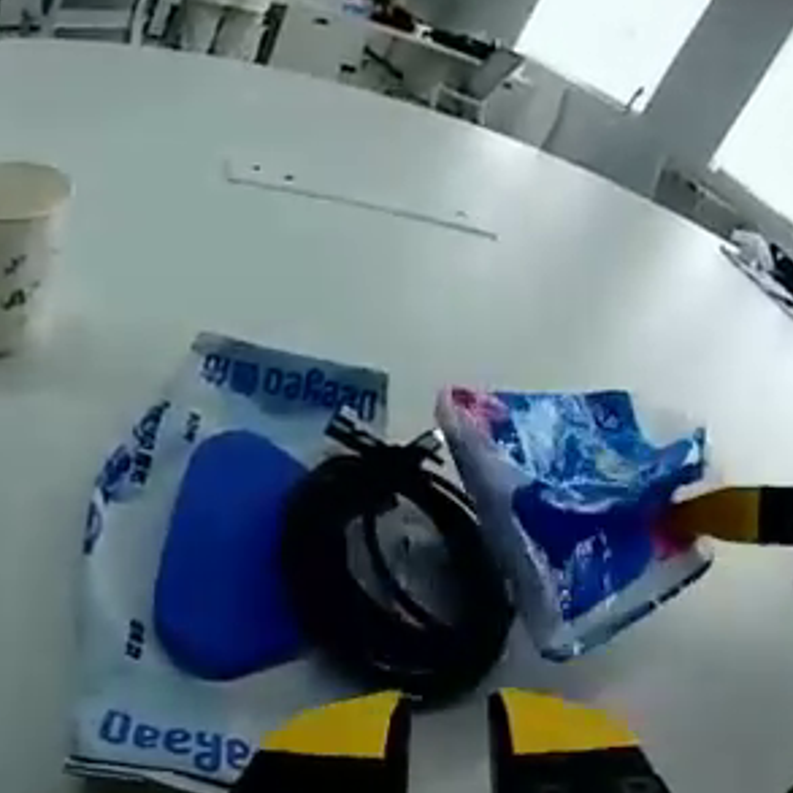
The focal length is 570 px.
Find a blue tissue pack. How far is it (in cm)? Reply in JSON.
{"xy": [575, 477], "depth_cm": 22.3}
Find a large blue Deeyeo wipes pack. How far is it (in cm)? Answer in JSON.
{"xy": [147, 718], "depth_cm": 14.2}
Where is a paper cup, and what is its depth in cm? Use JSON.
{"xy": [14, 266], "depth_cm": 18.9}
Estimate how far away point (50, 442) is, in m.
0.205
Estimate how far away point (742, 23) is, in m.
2.130
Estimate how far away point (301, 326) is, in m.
0.336
